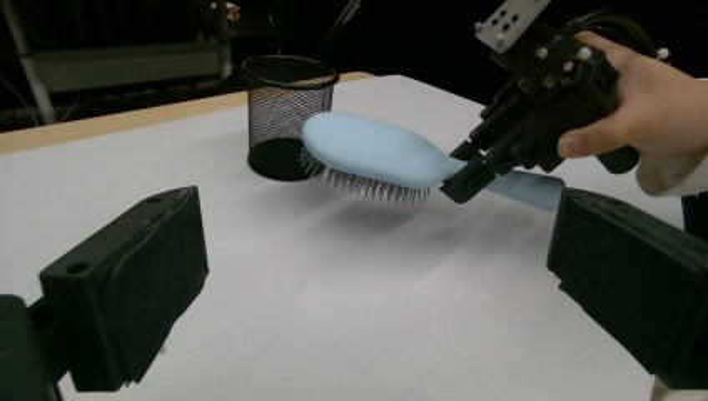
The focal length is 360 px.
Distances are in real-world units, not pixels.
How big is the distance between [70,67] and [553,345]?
175.4 centimetres

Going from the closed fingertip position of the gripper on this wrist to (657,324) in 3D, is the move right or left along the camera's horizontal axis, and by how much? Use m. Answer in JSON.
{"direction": "right", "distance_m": 0.050}

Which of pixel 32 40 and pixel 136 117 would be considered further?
pixel 32 40

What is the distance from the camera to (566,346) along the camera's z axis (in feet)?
0.79

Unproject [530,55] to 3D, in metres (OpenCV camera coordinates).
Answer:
(0.114, -0.093, 0.232)

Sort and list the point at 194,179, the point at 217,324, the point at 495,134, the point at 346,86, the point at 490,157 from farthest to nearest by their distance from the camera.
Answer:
the point at 346,86 → the point at 194,179 → the point at 495,134 → the point at 490,157 → the point at 217,324

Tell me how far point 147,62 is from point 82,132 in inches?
52.93

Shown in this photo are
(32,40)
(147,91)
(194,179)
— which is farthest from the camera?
(147,91)

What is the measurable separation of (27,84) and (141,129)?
67.15 inches

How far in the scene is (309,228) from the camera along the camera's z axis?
0.31 metres

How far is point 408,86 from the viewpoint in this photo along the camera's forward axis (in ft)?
2.21

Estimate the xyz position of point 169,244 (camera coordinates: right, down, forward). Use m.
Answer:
(-0.037, 0.009, 0.072)

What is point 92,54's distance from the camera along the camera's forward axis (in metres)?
1.41

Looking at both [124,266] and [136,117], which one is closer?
[124,266]

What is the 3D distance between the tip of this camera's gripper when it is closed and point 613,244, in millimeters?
59

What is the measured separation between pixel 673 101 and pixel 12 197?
495mm

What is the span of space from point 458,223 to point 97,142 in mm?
376

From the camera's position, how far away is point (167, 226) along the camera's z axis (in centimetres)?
7.2

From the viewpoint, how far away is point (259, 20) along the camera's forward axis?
2172mm

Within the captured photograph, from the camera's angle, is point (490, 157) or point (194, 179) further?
point (194, 179)

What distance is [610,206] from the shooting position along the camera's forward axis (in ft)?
0.27

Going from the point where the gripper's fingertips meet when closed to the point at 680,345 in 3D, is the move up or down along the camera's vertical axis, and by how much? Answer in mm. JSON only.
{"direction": "down", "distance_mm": 19}

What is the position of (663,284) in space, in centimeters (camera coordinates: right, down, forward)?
(5.9, 1.6, 6.9)

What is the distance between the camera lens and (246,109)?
19.37 inches

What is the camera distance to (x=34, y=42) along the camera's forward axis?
1549 mm

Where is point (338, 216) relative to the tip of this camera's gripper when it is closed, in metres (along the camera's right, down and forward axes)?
(-0.023, 0.007, 0.213)

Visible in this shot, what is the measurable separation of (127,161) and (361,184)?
0.784 feet
